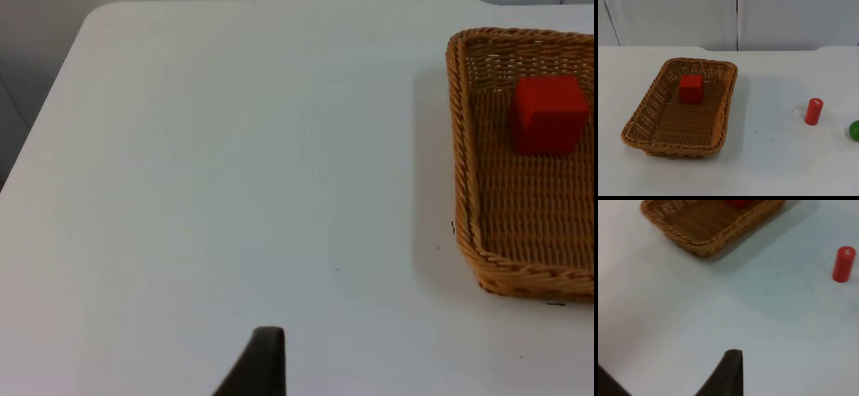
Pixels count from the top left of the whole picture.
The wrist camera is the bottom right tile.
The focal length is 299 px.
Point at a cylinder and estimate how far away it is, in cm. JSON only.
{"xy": [843, 264], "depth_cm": 47.4}
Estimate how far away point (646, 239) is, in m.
0.597
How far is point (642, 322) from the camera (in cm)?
46.5
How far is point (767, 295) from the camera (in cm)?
48.9
